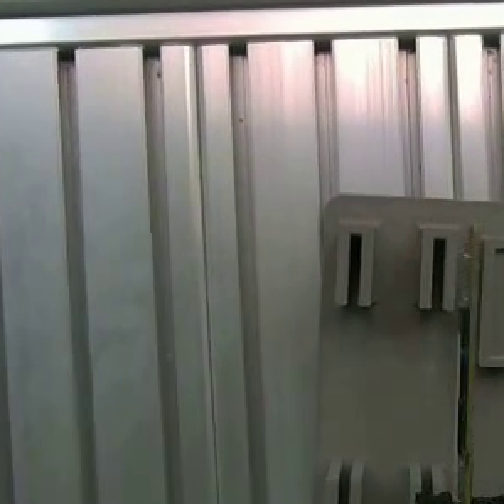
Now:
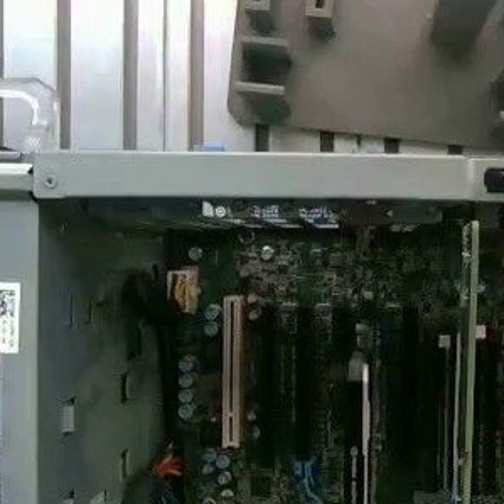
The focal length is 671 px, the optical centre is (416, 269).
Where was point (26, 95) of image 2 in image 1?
out of view
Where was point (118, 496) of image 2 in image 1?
out of view
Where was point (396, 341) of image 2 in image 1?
out of view
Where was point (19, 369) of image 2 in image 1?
out of view
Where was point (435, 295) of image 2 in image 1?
out of view
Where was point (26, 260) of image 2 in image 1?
out of view
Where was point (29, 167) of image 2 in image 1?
out of view
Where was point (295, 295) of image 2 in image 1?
out of view
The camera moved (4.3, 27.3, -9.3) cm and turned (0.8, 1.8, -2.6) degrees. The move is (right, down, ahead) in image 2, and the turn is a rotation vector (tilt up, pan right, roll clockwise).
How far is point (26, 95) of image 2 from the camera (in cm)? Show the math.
Match in image 1: out of view, so can't triangulate
Depth ≈ 26.9 cm
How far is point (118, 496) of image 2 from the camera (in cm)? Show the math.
Match in image 1: out of view, so can't triangulate
Depth ≈ 32.3 cm
